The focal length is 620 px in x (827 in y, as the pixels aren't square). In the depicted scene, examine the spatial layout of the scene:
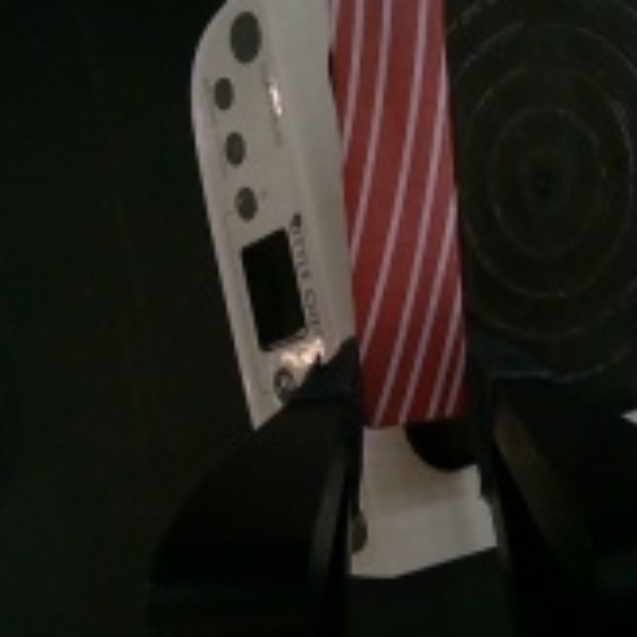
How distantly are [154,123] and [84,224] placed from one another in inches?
1.70

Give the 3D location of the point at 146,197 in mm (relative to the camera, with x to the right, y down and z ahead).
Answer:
(-67, -36, 249)

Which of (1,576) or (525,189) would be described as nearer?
(525,189)

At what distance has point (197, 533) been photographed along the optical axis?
0.08 metres

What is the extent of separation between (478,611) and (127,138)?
19.1 centimetres

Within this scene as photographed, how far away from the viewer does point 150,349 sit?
0.25 meters

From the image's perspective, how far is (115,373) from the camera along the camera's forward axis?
0.26 meters

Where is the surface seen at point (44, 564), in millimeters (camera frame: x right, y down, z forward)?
(-113, 76, 268)

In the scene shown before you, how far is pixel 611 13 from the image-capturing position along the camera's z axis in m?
0.17

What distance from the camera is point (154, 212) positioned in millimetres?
248

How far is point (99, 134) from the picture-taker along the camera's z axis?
0.835 ft

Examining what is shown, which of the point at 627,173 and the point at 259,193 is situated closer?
the point at 627,173

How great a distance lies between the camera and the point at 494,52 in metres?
0.18

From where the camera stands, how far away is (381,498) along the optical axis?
0.20 m

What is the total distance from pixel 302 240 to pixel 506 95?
0.242 feet

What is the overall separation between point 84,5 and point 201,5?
0.05 m

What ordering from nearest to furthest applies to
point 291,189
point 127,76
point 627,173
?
point 627,173, point 291,189, point 127,76

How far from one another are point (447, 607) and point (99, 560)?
0.14m

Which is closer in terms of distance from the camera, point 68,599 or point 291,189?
point 291,189

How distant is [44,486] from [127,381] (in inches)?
2.02

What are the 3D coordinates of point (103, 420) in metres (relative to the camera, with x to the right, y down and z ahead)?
(-0.086, 0.031, 0.258)

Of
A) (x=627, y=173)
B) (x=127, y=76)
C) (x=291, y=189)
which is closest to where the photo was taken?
(x=627, y=173)

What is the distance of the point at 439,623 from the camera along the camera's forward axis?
0.723ft
